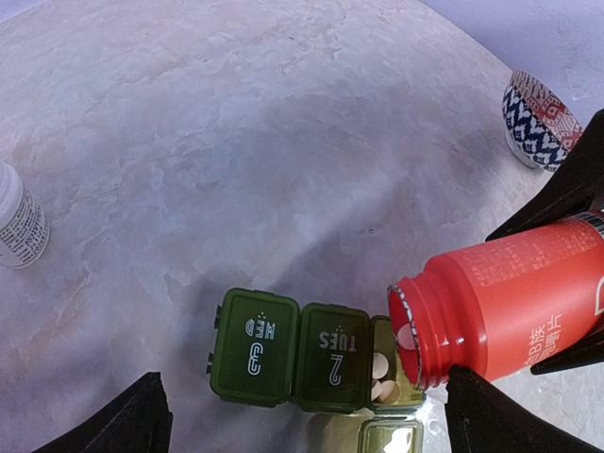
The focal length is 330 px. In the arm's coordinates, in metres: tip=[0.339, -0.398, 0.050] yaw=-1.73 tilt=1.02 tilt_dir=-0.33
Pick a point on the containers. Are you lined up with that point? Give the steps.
Containers: at (294, 351)
Where the gripper would land, going straight down: (295, 394)
Error right in the picture ≈ 0.001 m
Error up in the picture ≈ 0.015 m
Picture right, in the arm's axes = (cos(yaw), sin(yaw)) = (cos(-1.73), sin(-1.73)) = (-0.159, -0.987)
Picture up, in the arm's axes = (-sin(yaw), cos(yaw)) = (0.987, -0.159)
Move = error right × picture right + error up × picture up = 0.001 × (-0.159, -0.987) + 0.015 × (0.987, -0.159) = (0.015, -0.003) m
Goal = tip + move = (0.339, -0.398) + (0.015, -0.003) = (0.354, -0.401) m
Length of the move = √(0.015² + (-0.003)²) = 0.015 m
Lined up (within 0.02 m)? 0.015 < 0.02, so yes
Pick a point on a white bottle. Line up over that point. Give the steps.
White bottle: at (18, 222)
Where the gripper would land, going straight down: (295, 394)
Error right in the picture ≈ -0.116 m
Error up in the picture ≈ 0.049 m
Picture right, in the arm's axes = (cos(yaw), sin(yaw)) = (cos(-1.73), sin(-1.73)) = (-0.159, -0.987)
Picture up, in the arm's axes = (-sin(yaw), cos(yaw)) = (0.987, -0.159)
Move = error right × picture right + error up × picture up = -0.116 × (-0.159, -0.987) + 0.049 × (0.987, -0.159) = (0.067, 0.107) m
Goal = tip + move = (0.339, -0.398) + (0.067, 0.107) = (0.406, -0.291) m
Length of the move = √(0.067² + 0.107²) = 0.126 m
Already lined up (within 0.02 m)? 0.126 ≥ 0.02, so no
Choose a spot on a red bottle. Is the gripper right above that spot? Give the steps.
Red bottle: at (514, 301)
Where the gripper would land, going straight down: (295, 394)
Error right in the picture ≈ 0.056 m
Error up in the picture ≈ 0.018 m
Picture right, in the arm's axes = (cos(yaw), sin(yaw)) = (cos(-1.73), sin(-1.73)) = (-0.159, -0.987)
Picture up, in the arm's axes = (-sin(yaw), cos(yaw)) = (0.987, -0.159)
Move = error right × picture right + error up × picture up = 0.056 × (-0.159, -0.987) + 0.018 × (0.987, -0.159) = (0.009, -0.058) m
Goal = tip + move = (0.339, -0.398) + (0.009, -0.058) = (0.348, -0.456) m
Length of the move = √(0.009² + (-0.058)²) = 0.059 m
Lined up (within 0.02 m)? 0.059 ≥ 0.02, so no
